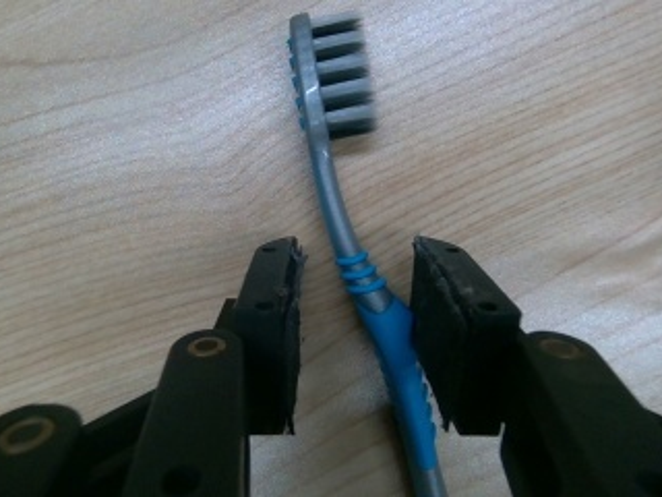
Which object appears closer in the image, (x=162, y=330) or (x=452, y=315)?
(x=452, y=315)

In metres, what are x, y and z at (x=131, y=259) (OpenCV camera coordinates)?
(-0.050, 0.003, 0.111)

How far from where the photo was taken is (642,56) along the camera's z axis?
11.1cm

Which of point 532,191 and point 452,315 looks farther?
point 532,191

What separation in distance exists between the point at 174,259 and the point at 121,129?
0.116 feet

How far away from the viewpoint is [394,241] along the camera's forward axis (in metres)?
0.11

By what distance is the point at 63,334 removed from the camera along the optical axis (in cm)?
11.1

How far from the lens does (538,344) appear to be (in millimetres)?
70

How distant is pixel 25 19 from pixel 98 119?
0.03 m

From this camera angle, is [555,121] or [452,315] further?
[555,121]

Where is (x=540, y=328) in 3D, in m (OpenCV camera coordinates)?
(0.052, 0.020, 0.112)

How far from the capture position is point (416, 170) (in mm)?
111

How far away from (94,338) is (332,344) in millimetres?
60

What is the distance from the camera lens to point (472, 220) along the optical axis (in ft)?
0.37

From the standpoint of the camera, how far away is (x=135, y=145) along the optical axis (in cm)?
11.0

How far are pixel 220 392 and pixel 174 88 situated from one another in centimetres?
8.1

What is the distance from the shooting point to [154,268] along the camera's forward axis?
0.363ft

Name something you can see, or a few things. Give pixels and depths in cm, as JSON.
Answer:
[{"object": "toothbrush", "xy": [336, 201], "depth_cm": 10.5}]
